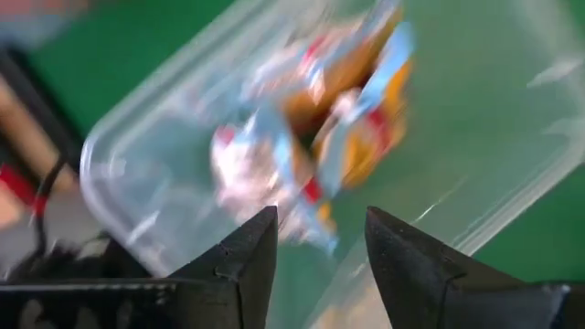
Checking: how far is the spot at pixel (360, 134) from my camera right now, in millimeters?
The spot at pixel (360, 134) sits about 196 millimeters away.
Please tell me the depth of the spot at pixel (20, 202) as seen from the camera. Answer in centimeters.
About 27.9 centimeters from the camera.
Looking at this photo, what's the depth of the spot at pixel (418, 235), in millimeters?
About 80 millimeters.
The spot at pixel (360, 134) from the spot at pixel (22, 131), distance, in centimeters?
Looks like 30.5 centimeters.
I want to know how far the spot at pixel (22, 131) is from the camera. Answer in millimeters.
About 271 millimeters from the camera.
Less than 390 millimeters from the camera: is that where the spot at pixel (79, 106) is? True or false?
true
